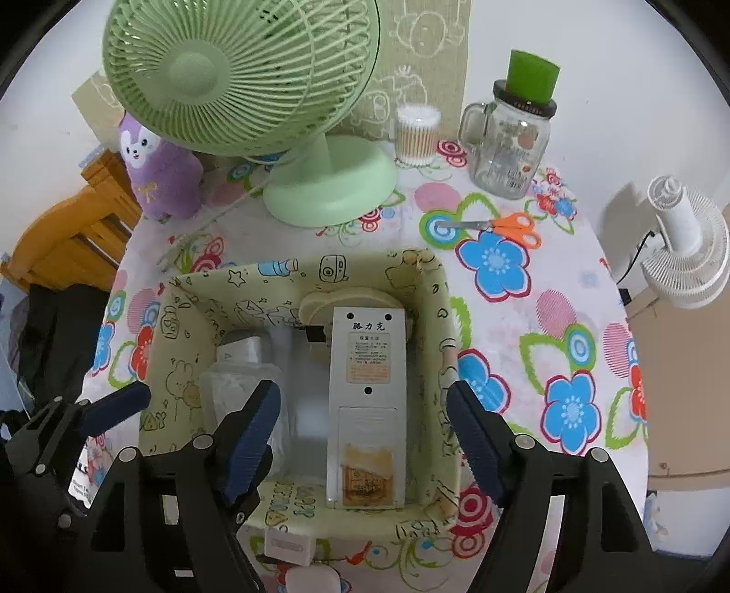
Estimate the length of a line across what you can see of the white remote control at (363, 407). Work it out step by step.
True span ≈ 4.3 cm
Edge pixels: (329, 407), (406, 408)
Span in the image = √((406 - 329)² + (408 - 407)²) = 77 px
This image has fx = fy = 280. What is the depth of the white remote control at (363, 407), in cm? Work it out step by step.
Distance from the camera = focal length · true span / span in the image = 280 · 4.3 / 77 = 15.6 cm
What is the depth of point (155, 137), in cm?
23.4
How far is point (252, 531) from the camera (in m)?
0.180
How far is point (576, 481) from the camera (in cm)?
5.4
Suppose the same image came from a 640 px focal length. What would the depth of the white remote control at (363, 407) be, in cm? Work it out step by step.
Distance from the camera = focal length · true span / span in the image = 640 · 4.3 / 77 = 35.7 cm
